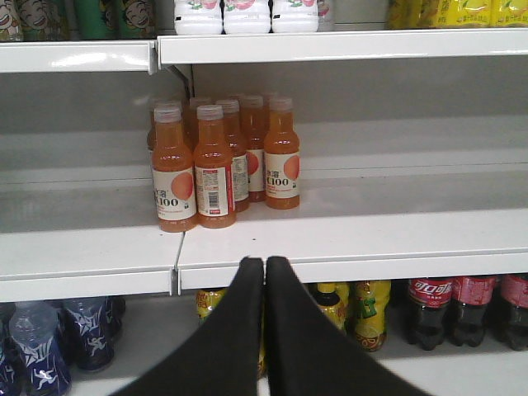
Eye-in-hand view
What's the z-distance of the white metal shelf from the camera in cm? 60.5
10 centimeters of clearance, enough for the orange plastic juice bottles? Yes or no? Yes
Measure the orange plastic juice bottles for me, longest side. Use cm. 20.3
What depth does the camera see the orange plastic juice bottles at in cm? 63.0
